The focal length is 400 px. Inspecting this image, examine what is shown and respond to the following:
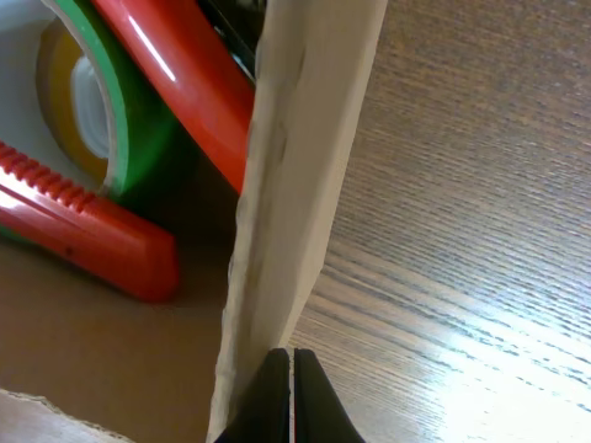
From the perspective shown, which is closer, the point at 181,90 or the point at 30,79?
the point at 181,90

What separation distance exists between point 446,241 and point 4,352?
0.15m

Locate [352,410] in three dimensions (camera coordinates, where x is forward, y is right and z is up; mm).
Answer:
(196, 28, -93)

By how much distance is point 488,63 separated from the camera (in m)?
0.13

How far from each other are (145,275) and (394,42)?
11.4 centimetres

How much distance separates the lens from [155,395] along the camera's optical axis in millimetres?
120

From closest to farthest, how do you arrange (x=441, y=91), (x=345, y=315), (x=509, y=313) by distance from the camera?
(x=441, y=91), (x=509, y=313), (x=345, y=315)

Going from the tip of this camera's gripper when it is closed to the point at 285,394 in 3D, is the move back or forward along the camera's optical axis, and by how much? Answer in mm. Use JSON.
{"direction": "back", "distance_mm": 25}

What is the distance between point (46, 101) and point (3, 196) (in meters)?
0.05

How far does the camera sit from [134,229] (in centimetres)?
13.0

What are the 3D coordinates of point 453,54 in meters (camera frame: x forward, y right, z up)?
(0.132, 0.052, 0.055)

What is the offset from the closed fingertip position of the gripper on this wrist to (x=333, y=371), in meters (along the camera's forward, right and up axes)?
(0.096, 0.019, -0.037)

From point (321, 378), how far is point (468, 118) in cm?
10.5

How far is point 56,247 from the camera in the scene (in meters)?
0.13

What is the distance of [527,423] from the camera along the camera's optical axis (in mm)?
174

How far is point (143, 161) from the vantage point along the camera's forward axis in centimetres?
13.6

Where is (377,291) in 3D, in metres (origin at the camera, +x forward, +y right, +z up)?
(0.169, 0.035, -0.029)

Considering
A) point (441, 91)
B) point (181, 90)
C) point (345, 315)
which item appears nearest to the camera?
point (181, 90)

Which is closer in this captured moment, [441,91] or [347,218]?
[441,91]

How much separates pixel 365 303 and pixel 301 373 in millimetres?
100

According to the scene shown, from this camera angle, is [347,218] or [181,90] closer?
[181,90]

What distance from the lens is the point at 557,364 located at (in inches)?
6.32

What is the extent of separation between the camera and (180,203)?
0.537ft

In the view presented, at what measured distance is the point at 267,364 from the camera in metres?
0.08

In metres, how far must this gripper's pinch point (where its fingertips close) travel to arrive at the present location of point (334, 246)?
0.08

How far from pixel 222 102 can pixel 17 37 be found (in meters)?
0.10

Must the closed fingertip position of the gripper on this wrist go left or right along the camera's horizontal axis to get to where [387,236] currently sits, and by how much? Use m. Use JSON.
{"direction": "right", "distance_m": 0.037}
